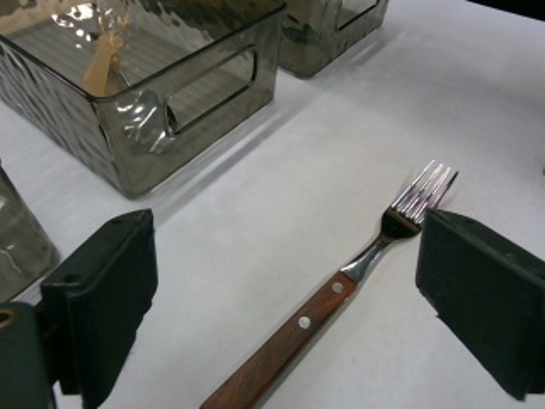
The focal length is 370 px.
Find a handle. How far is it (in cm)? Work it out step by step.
Pixel: (254, 377)
Opposite edges: (271, 338), (291, 358)
Span in the image = √((291 − 271)² + (358 − 338)²) = 28 px
Real span ≈ 1.3 cm
Distance = focal length × real span / span in the image = 370 × 1.3 / 28 = 17.2 cm
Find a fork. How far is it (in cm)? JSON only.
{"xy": [239, 394], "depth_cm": 15.9}
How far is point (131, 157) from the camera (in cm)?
20.9
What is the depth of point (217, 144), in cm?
27.0
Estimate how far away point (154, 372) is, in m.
0.171
